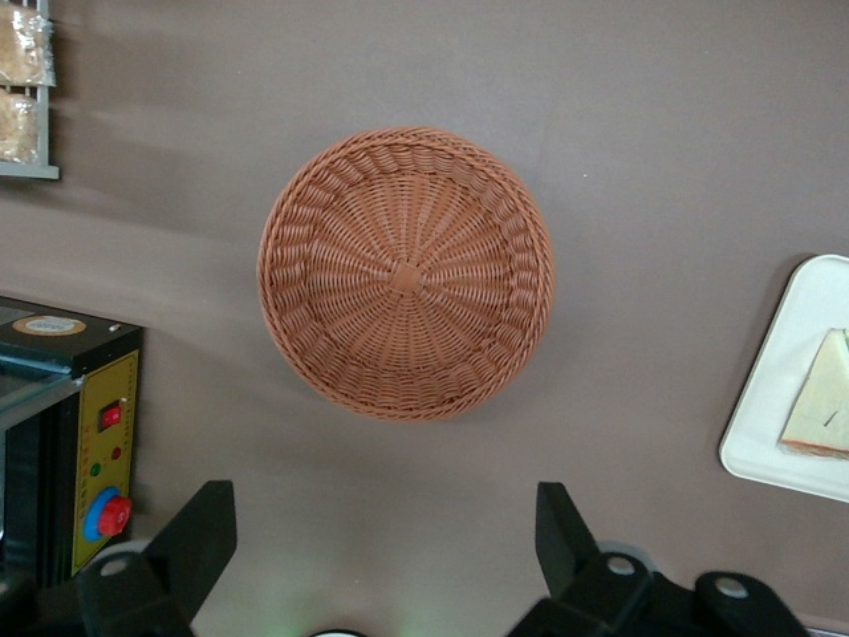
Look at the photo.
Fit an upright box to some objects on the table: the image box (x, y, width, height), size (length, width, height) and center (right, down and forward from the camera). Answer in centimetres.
round wicker basket: [257, 127, 296, 294], [28.3, 28.2, 5.8], [-1.8, -4.1, 53.4] cm

